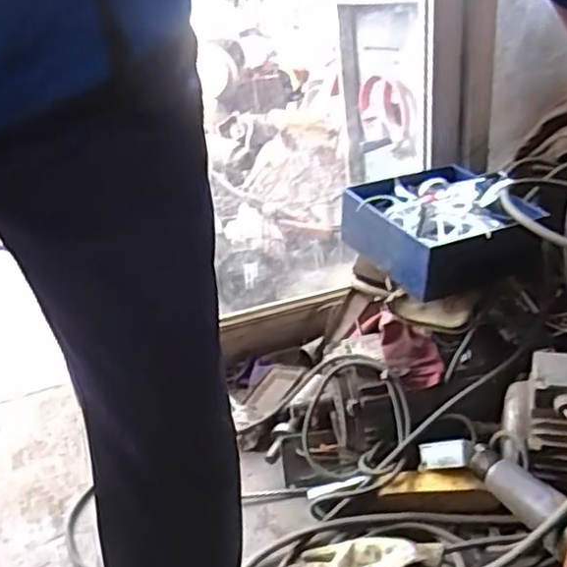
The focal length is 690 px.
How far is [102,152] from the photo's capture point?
50.3 centimetres

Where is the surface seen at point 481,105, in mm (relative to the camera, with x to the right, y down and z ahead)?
(364, -326, 1280)

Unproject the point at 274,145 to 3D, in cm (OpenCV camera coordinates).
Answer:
(-2.4, -38.6, 197.8)

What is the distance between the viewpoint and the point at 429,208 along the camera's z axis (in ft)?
3.655

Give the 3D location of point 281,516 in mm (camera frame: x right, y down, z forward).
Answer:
(-3, 343, 1006)

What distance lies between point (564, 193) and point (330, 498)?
26.85 inches

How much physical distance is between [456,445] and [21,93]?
694mm

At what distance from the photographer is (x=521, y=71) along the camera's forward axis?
1476 mm

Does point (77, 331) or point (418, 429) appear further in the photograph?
point (418, 429)

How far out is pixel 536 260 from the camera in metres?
1.096

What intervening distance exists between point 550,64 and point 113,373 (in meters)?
1.252

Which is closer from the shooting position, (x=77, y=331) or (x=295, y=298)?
(x=77, y=331)

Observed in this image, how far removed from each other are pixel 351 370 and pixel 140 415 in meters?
0.517

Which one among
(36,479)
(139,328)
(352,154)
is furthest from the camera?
(352,154)

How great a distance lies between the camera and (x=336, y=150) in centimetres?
191.9

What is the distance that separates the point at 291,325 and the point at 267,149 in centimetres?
78.1

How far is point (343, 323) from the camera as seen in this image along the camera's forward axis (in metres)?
1.143

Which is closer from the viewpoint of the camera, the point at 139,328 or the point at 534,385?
the point at 139,328

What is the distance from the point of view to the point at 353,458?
1.059 metres

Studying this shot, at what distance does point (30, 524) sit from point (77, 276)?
0.678m

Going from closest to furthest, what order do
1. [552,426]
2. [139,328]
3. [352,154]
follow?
1. [139,328]
2. [552,426]
3. [352,154]

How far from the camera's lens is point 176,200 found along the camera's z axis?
52.9 cm

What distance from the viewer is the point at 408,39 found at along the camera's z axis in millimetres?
1466
